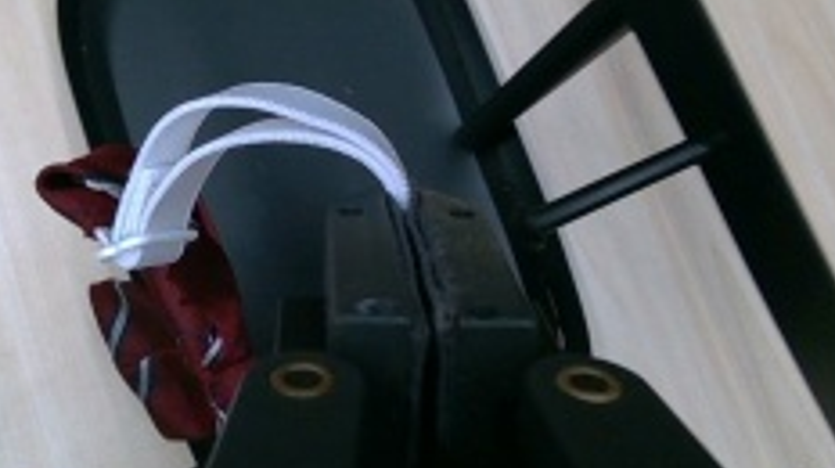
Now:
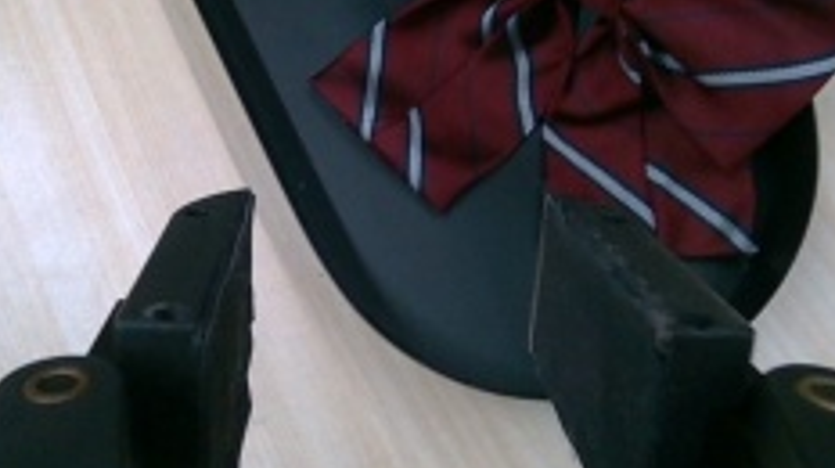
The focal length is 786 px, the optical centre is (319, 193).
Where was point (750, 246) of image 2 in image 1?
hidden
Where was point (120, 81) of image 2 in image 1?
[34, 240]
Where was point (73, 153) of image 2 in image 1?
out of view
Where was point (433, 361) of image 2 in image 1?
out of view
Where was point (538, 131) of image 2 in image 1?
hidden
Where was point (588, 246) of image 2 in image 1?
on the gripper
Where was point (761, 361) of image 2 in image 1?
out of view
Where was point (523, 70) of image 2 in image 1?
hidden
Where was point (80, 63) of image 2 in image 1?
out of view
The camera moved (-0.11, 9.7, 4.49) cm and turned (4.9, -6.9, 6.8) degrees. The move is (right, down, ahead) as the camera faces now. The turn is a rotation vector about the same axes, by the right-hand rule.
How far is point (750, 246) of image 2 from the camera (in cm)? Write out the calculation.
Same point in image 1: hidden, so can't triangulate
Estimated depth ≈ 23.5 cm
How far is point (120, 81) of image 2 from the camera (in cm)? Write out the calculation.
Same point in image 1: (34, 240)
Lens distortion: small
Corrected for the turn = (34, 240) rotated by (-4.9, 6.9, -6.8) degrees = (146, 332)
Parallax in y = 332 − 81 = 251 px
Pixels from centre = 332 − 193 = 139 px
Depth = (focal length × move down − pixels from centre × move ahead) / parallax = (786 × 9.7 − 139 × 4.49) / 251 = (7624.2 − 624.11) / 251 = 7000.09 / 251 = 27.9 cm
